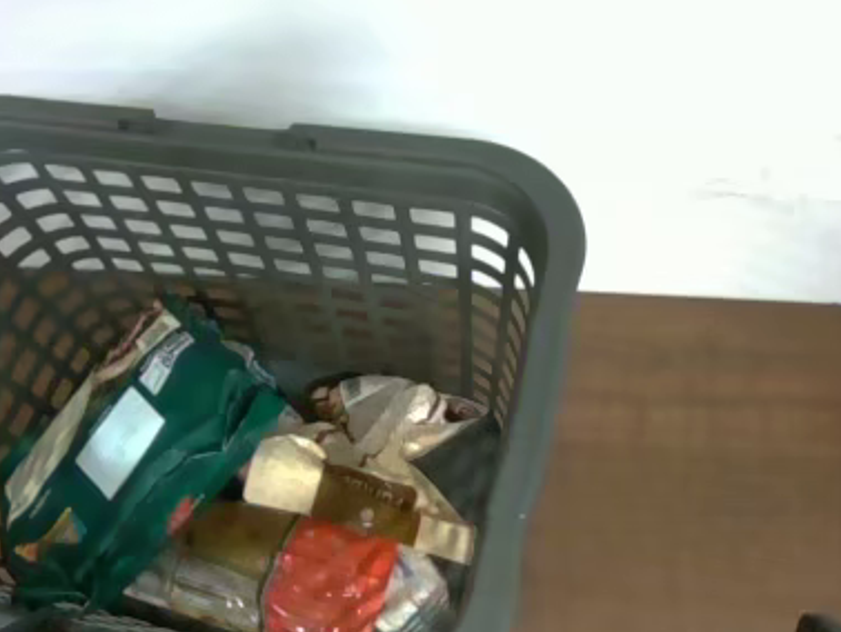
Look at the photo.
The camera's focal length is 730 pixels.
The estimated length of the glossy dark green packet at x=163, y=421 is 207 millimetres.
